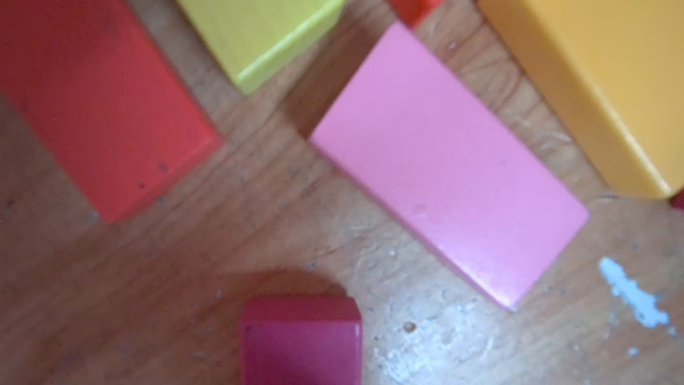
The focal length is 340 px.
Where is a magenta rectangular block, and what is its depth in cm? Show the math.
Position in the image: (407, 132)
Opposite edges: (351, 79), (554, 259)
Apparent size = sqrt((554 - 351)^2 + (259 - 79)^2) = 271 px
Real size ≈ 5.6 cm
Depth = focal length * real size / apparent size = 340 * 5.6 / 271 = 7.0 cm
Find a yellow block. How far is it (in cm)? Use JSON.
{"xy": [603, 12], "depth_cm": 6.6}
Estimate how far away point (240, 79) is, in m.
0.069
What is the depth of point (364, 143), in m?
0.068
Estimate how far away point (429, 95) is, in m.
0.066
